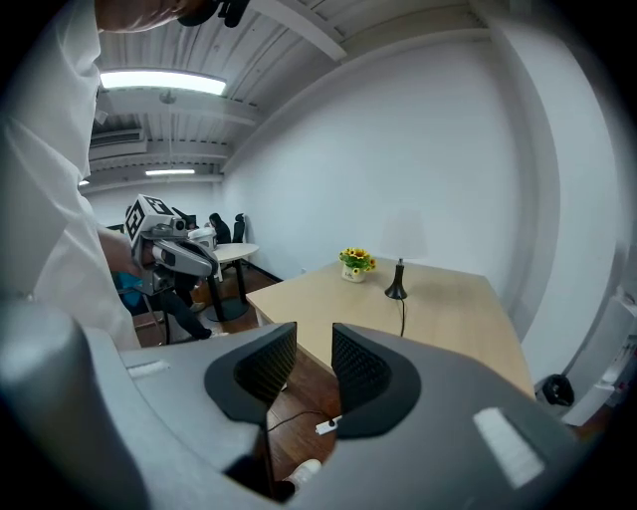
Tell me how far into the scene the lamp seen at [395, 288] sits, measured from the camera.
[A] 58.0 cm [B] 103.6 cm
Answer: [A] 58.0 cm
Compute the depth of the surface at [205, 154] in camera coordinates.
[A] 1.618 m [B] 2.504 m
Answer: [B] 2.504 m
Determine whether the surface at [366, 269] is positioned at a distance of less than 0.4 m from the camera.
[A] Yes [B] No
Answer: [B] No
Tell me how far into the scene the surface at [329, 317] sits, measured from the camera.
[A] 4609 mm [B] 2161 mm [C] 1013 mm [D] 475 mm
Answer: [D] 475 mm
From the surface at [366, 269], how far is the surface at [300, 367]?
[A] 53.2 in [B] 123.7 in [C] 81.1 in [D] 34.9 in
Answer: [D] 34.9 in
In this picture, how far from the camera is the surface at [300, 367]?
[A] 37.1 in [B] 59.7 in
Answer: [A] 37.1 in
